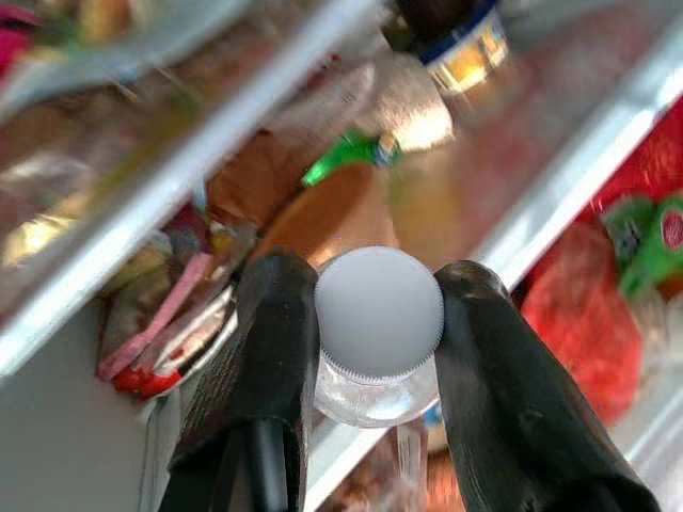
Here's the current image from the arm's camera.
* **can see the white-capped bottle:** Yes.
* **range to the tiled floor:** Not found.
